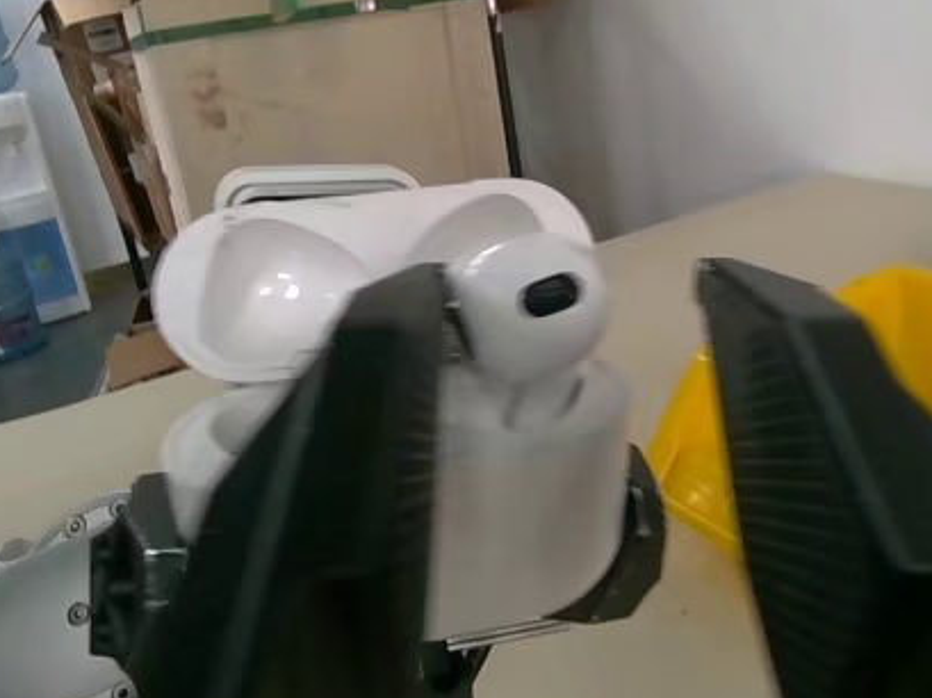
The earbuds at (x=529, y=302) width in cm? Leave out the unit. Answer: 1.7
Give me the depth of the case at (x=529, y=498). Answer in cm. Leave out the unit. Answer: 11.2
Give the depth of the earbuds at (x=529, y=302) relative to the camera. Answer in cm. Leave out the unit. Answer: 10.2
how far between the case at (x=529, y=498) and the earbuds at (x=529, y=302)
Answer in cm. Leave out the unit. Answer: 2.7
